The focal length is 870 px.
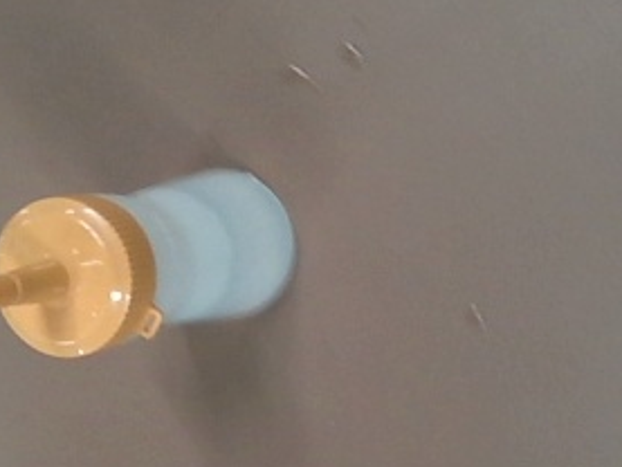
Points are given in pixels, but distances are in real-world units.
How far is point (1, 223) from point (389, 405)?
22.9 cm

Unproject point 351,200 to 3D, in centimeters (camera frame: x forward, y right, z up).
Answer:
(41.2, 1.8, 1.4)

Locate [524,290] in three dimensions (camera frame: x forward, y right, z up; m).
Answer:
(0.394, 0.092, -0.026)

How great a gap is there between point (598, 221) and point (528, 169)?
0.118ft

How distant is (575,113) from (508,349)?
0.10 metres

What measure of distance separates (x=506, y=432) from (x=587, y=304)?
67 mm

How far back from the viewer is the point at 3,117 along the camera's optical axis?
0.46m

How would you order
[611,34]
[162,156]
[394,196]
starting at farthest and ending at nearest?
[162,156] > [394,196] > [611,34]

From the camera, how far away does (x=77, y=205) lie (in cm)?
27.7

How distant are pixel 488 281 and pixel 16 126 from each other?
254mm

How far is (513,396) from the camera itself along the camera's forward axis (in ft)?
1.31

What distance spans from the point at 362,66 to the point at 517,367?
152mm

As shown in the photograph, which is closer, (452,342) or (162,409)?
(452,342)

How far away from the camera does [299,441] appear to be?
42.5cm

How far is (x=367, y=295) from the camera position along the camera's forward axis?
0.41m

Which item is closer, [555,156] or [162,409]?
[555,156]

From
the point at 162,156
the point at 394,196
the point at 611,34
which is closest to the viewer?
the point at 611,34

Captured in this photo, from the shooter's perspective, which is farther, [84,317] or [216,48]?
[216,48]

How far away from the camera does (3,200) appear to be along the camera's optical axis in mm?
460

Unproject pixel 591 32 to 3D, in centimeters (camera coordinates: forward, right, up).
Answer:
(38.2, 11.4, 8.2)

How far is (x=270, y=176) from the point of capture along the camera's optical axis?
1.381 feet

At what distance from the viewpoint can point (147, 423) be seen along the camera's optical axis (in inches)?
17.56

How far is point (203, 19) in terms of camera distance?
1.393ft
